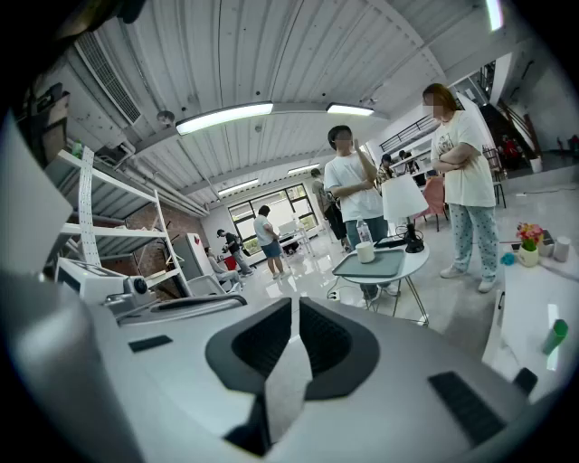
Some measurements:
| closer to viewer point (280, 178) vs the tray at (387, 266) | the tray at (387, 266) |
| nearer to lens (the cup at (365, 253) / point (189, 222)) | the cup at (365, 253) |
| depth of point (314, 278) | 2.26 metres |
